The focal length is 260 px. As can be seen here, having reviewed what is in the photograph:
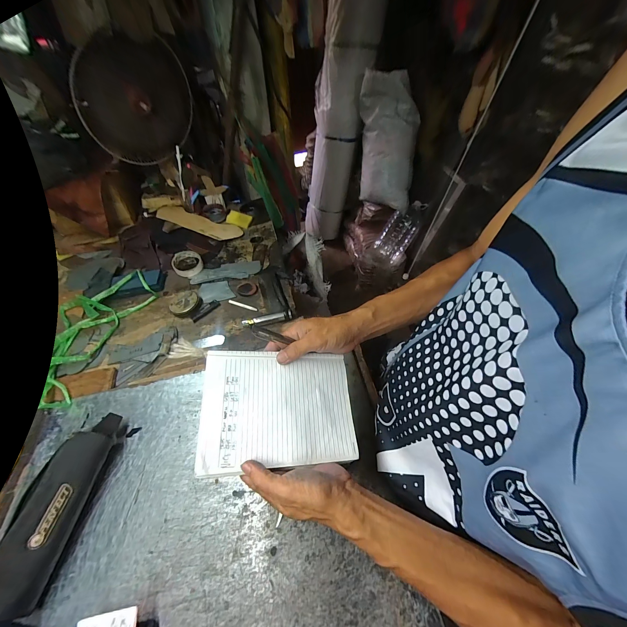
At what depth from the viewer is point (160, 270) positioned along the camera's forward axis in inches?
31.96

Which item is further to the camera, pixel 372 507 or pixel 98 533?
pixel 98 533

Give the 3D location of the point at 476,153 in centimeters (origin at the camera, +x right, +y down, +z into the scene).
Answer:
(78.7, -77.0, 127.4)

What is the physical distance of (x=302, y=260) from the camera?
124.2 cm

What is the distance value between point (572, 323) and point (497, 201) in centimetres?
148.4

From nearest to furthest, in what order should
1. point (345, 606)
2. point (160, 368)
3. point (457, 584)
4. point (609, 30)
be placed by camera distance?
point (457, 584)
point (345, 606)
point (160, 368)
point (609, 30)

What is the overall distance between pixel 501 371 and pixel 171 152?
1360 millimetres

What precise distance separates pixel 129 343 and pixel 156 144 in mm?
862

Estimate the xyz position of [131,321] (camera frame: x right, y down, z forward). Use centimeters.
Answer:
(-48.2, 2.1, 69.7)

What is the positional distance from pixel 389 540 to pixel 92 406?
0.592m

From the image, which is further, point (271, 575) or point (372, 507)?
point (271, 575)

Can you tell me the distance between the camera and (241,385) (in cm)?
34.6

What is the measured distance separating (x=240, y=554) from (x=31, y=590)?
25.9 centimetres

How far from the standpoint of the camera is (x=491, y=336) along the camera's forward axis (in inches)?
9.33

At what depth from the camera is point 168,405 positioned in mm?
525

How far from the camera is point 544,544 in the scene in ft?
0.652

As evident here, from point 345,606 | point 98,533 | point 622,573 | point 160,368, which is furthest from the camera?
point 160,368

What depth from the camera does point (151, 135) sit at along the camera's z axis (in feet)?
3.331

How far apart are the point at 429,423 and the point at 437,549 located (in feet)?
0.379

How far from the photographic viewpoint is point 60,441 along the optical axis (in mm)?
503

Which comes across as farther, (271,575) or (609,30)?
(609,30)

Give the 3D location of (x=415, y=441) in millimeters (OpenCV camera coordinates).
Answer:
(129, 160, 331)

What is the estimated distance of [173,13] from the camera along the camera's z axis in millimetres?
818
